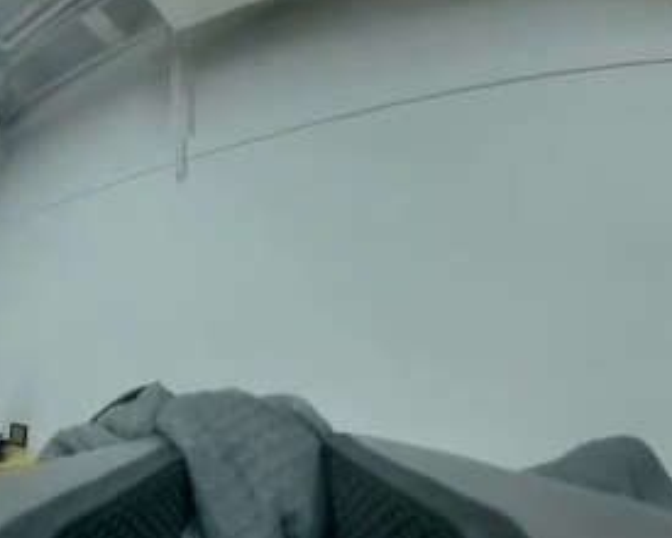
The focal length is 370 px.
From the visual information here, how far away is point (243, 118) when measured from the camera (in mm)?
1608

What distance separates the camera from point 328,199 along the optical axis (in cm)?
141.7

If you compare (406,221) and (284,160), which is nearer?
(406,221)

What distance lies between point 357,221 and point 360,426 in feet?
2.354

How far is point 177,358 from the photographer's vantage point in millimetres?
1394

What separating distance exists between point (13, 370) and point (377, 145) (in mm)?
2276

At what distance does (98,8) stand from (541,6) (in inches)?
94.40

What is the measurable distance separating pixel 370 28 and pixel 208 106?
0.887 m

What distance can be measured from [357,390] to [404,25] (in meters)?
1.577

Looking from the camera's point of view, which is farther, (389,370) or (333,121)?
(333,121)

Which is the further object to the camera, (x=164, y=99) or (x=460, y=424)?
(x=164, y=99)

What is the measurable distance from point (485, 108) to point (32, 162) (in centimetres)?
276.3

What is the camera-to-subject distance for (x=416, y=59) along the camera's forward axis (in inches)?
58.42

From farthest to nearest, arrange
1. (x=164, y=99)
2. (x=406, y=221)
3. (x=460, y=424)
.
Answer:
(x=164, y=99) → (x=406, y=221) → (x=460, y=424)

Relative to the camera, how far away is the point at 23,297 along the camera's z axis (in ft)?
5.550

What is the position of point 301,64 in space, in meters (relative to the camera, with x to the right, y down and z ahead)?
(-0.136, -0.976, 1.620)

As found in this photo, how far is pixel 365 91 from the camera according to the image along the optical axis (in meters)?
1.497

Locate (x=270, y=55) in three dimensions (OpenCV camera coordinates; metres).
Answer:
(-0.303, -1.090, 1.687)

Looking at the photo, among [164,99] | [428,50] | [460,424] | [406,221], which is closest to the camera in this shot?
[460,424]

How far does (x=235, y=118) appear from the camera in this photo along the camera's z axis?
1.629 m

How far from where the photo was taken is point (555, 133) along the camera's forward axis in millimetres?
1284

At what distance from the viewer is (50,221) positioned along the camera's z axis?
1777 millimetres

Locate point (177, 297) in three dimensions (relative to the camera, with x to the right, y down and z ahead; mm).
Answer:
(-666, 126, 1460)
